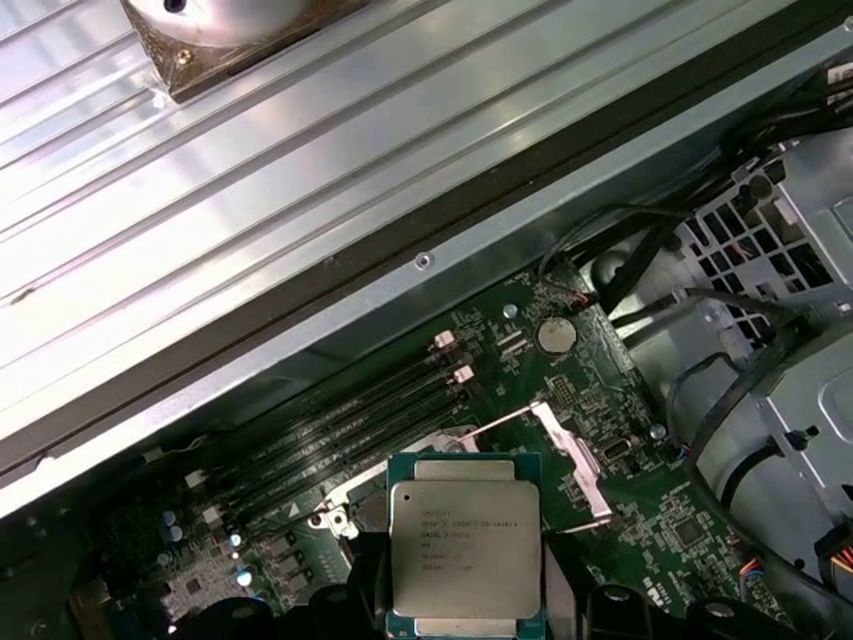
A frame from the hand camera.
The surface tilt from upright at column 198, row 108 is 90 degrees.
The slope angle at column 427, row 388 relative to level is 4 degrees.
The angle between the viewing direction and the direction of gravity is 7 degrees.
